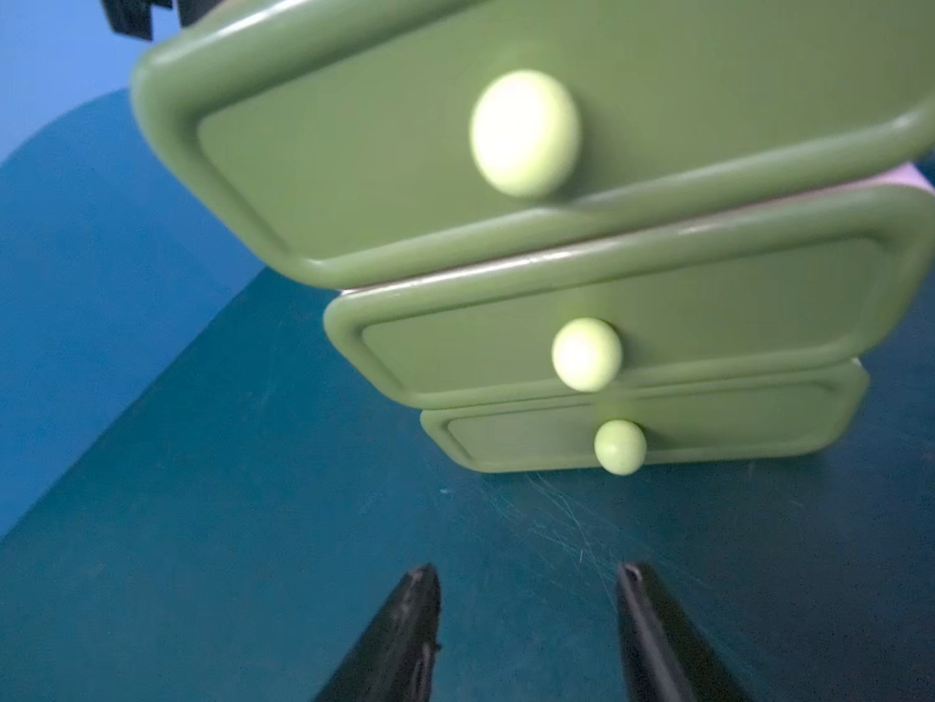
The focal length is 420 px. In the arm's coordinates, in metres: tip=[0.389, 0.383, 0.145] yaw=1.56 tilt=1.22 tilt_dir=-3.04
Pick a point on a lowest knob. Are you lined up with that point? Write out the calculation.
Lowest knob: at (620, 445)
Where the gripper would land if it went straight down: (598, 693)
Error right in the picture ≈ 0.028 m
Error up in the picture ≈ 0.075 m
Picture right, in the arm's axes = (cos(yaw), sin(yaw)) = (cos(1.56), sin(1.56)) = (0.011, 1.000)
Picture up, in the arm's axes = (-sin(yaw), cos(yaw)) = (-1.000, 0.011)
Move = error right × picture right + error up × picture up = 0.028 × (0.011, 1.000) + 0.075 × (-1.000, 0.011) = (-0.075, 0.029) m
Target = tip + move = (0.389, 0.383) + (-0.075, 0.029) = (0.314, 0.412) m
Length of the move = √((-0.075)² + 0.029²) = 0.080 m
Lined up (within 0.02 m)? 0.080 ≥ 0.02, so no
